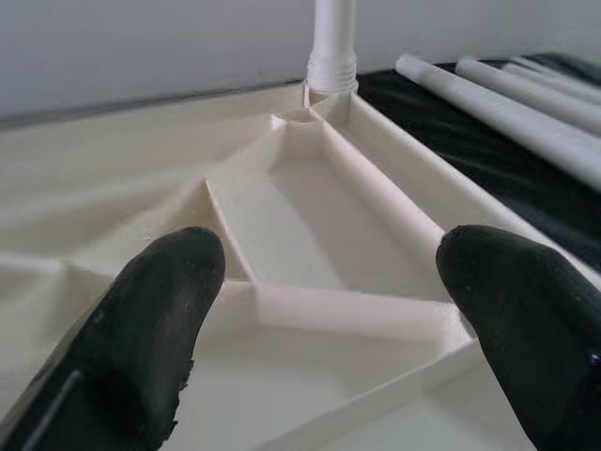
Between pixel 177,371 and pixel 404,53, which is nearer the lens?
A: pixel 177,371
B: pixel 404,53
A: pixel 177,371
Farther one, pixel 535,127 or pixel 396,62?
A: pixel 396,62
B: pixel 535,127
A: pixel 396,62
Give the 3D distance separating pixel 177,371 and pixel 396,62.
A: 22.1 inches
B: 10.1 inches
A: 22.1 inches
